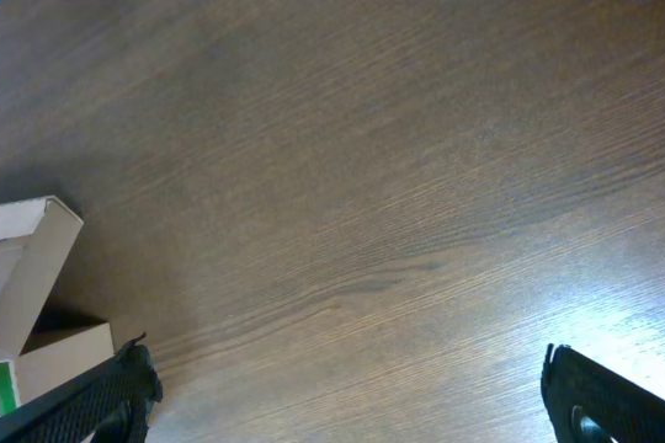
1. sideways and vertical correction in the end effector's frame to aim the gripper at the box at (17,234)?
Move 305 millimetres to the left and 90 millimetres down.
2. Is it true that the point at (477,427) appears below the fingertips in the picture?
Yes.
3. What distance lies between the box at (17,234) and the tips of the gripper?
402 millimetres from the fingertips.
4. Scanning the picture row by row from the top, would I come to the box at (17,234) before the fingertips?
Yes.
